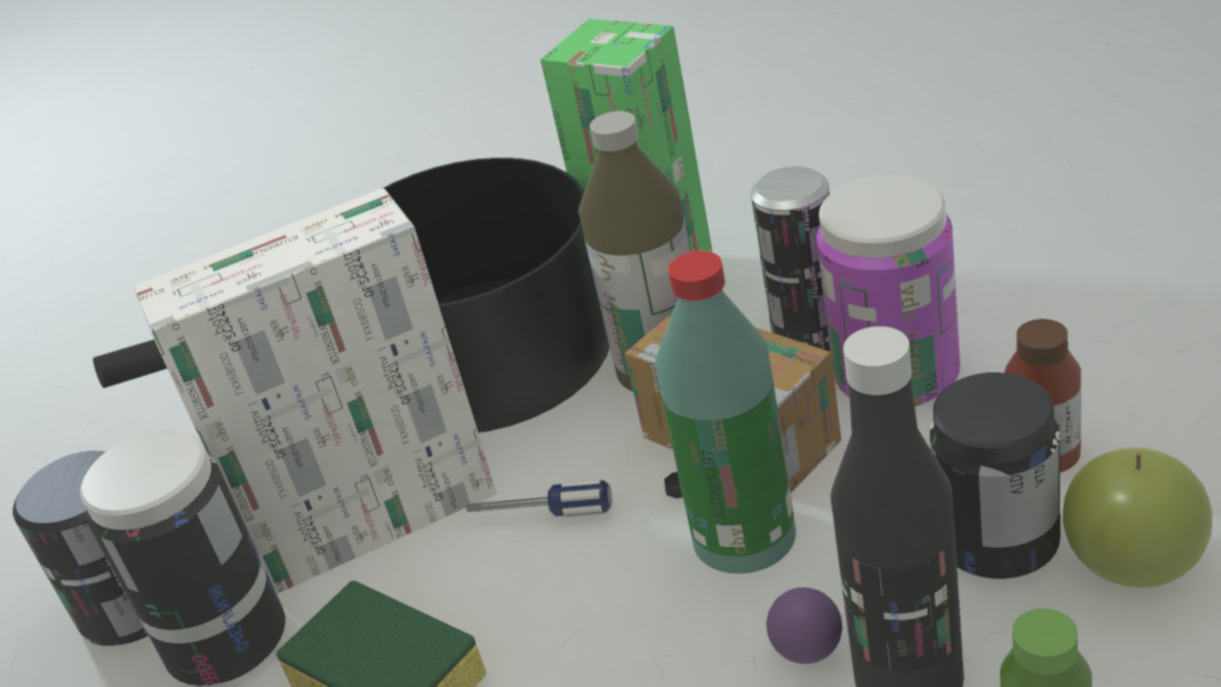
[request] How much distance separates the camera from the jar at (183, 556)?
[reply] The depth is 0.844 meters.
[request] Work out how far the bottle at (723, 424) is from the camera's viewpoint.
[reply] Roughly 0.832 meters.
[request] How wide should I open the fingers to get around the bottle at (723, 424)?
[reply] The bottle at (723, 424): about 0.064 meters.
